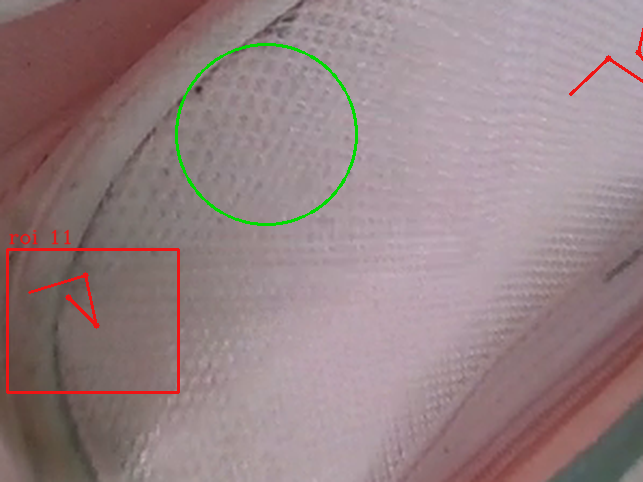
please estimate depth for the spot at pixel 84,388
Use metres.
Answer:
The spot at pixel 84,388 sits about 0.094 m away.
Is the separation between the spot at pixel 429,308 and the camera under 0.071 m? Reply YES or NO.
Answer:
NO
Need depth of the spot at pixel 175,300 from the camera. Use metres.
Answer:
About 0.099 m from the camera.
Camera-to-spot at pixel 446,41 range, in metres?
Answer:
Depth: 0.119 m.
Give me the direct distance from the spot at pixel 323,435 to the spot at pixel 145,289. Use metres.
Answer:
I get 0.044 m.
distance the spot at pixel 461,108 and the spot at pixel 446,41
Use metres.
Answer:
They're about 0.012 m apart.
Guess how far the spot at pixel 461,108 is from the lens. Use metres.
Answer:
That's 0.126 m.
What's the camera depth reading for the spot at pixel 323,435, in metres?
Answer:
The spot at pixel 323,435 sits about 0.127 m away.
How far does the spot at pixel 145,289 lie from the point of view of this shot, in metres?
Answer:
Maybe 0.096 m.
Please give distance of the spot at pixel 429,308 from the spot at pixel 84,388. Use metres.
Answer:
The distance is about 0.061 m.
